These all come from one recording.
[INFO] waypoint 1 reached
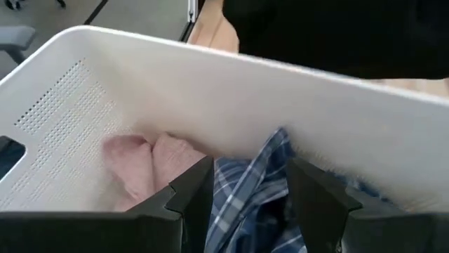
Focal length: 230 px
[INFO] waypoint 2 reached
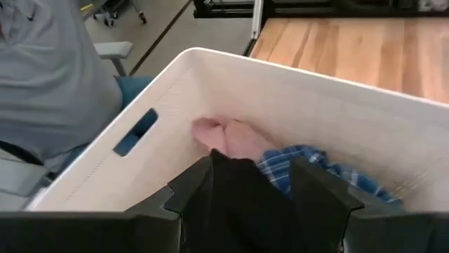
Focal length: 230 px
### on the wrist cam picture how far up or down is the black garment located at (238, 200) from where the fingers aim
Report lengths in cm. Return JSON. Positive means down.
{"down_cm": 9.6}

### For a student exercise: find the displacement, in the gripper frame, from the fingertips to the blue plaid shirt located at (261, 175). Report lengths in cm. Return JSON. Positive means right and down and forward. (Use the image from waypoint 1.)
{"right_cm": 1.5, "down_cm": 4.0, "forward_cm": 5.6}

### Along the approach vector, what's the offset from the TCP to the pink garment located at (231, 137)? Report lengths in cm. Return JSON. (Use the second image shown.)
{"result_cm": 25.6}

